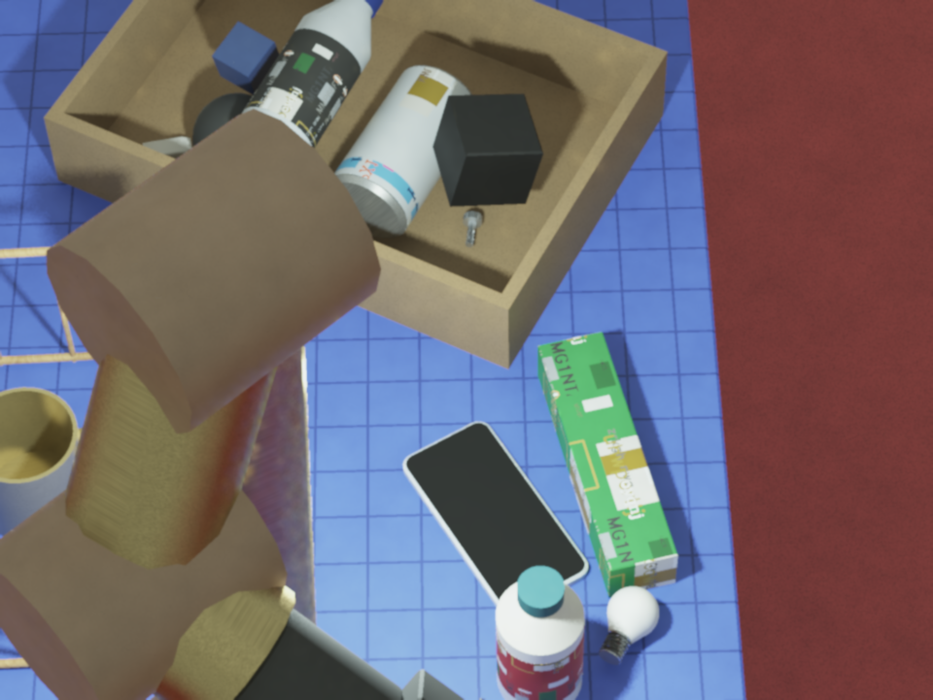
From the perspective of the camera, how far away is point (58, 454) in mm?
1924

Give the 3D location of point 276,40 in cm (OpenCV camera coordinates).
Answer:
(-14.8, -24.1, 213.4)

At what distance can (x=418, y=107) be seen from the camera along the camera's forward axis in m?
2.010

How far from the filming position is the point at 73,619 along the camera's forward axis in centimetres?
125.5

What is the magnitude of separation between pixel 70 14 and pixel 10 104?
0.099 metres

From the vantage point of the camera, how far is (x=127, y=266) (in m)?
1.182

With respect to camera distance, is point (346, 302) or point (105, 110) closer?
point (346, 302)

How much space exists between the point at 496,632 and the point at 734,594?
185mm

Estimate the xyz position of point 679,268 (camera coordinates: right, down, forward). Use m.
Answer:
(0.156, -0.059, 2.010)

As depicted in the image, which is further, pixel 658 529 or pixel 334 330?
pixel 334 330

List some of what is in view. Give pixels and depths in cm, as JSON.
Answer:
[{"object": "can", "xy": [399, 151], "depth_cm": 199.0}, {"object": "bolt", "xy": [471, 224], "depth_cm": 201.9}]

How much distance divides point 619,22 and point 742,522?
83.9 centimetres

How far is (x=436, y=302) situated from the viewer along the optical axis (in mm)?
1939

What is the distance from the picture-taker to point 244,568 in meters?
1.294

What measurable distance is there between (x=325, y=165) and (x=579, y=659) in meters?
0.644

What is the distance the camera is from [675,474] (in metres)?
1.911

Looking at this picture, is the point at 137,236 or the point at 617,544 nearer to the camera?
the point at 137,236

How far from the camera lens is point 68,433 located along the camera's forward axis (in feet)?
6.193
